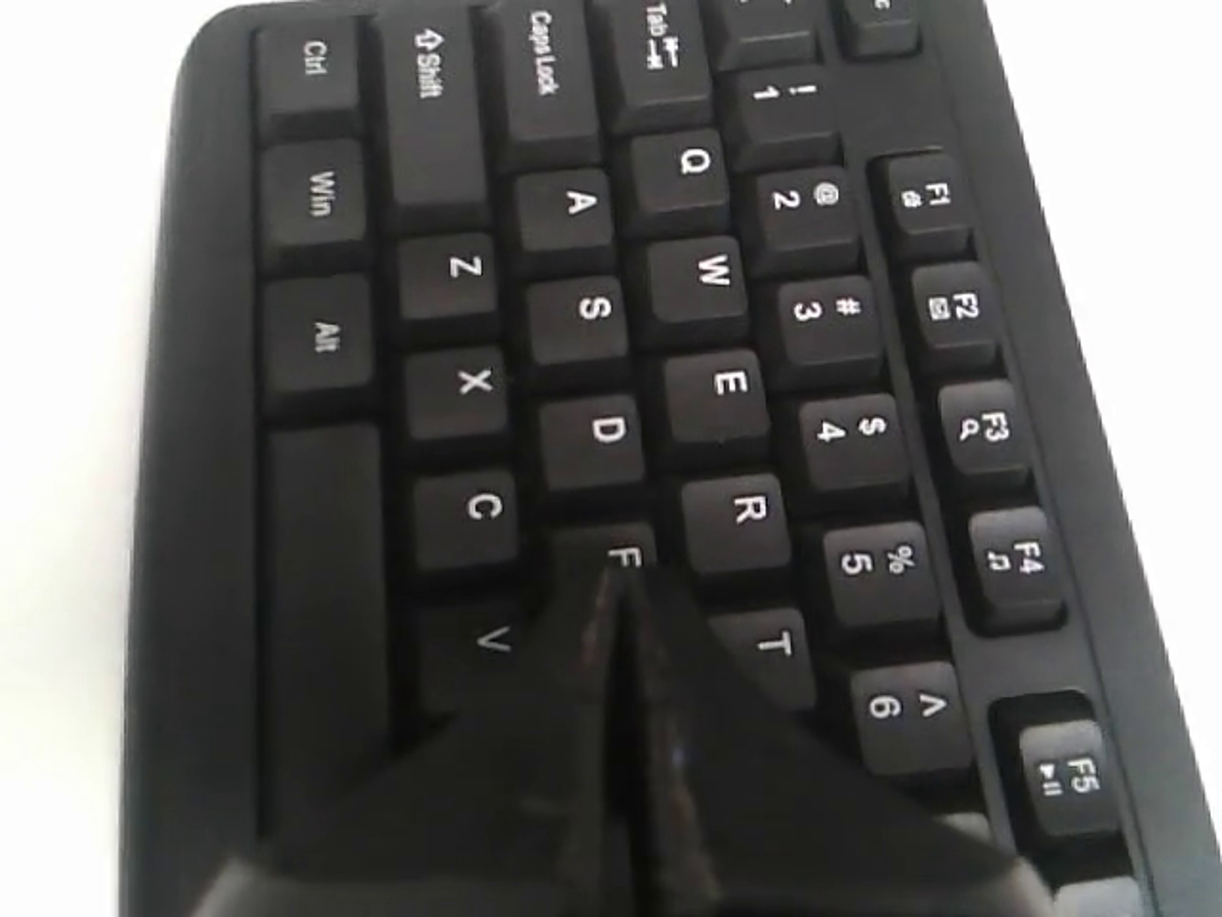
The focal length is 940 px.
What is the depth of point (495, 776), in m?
0.068
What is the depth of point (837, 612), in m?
0.131
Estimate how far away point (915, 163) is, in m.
0.153
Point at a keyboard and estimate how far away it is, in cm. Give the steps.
Position in the image: (541, 285)
Opposite edges: (142, 458), (1108, 458)
Size in the image = 1108 - 142 = 966 px
Actual size ≈ 14.5 cm
Depth = focal length × actual size / size in the image = 940 × 14.5 / 966 = 14.1 cm
